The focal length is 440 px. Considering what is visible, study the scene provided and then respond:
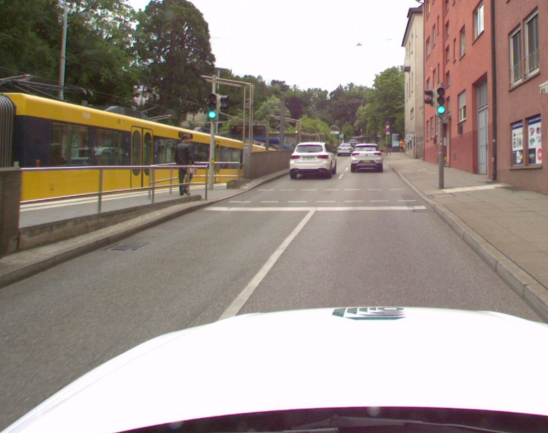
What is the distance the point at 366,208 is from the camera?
10.0 metres

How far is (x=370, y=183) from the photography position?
16.1m

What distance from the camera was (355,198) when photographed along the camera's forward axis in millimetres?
11921

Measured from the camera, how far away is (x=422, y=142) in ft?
116

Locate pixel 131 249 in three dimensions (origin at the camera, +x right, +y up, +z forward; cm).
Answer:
(-201, -42, 727)

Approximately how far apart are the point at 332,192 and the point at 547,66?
710cm

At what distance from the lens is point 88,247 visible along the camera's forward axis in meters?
7.18

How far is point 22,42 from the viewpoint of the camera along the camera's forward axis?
30228 millimetres

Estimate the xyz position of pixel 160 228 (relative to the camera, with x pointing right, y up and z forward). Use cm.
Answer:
(-192, -16, 859)

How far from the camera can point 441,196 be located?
1078 cm

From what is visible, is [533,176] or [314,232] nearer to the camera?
[314,232]

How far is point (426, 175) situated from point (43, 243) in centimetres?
1433

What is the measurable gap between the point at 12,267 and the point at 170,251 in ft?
5.88

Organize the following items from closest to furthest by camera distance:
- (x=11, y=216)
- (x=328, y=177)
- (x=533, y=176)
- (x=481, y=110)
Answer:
(x=11, y=216) < (x=533, y=176) < (x=481, y=110) < (x=328, y=177)

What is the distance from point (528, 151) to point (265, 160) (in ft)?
37.3

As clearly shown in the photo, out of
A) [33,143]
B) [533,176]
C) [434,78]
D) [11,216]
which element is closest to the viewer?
[11,216]

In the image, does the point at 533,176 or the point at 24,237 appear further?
the point at 533,176

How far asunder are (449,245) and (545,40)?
261 inches

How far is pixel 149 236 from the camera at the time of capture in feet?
26.3

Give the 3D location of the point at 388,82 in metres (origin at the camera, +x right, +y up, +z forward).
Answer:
(16.01, 18.27, 57.15)

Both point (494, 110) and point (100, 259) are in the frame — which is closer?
point (100, 259)

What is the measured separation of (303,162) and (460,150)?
23.7ft

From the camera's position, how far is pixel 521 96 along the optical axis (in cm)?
1072
